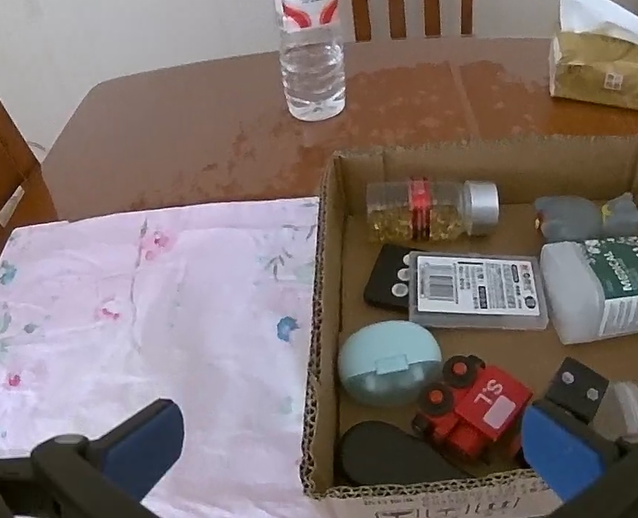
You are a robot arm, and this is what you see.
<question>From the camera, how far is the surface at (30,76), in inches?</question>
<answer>Approximately 52 in.</answer>
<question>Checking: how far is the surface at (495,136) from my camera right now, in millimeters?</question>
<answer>Around 491 mm.</answer>
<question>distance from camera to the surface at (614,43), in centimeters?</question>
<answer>Depth: 48 cm.</answer>
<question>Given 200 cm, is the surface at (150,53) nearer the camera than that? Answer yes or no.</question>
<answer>Yes.</answer>
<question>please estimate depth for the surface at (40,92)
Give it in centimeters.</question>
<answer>137 cm, roughly.</answer>
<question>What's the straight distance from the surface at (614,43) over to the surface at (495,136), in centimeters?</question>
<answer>Around 17 cm, point to point.</answer>
